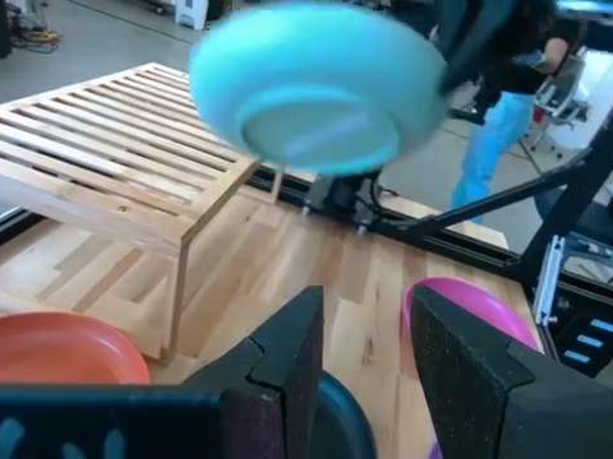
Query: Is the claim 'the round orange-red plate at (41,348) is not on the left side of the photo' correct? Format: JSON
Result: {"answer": "no"}
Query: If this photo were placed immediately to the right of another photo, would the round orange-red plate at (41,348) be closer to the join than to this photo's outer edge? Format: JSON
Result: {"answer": "yes"}
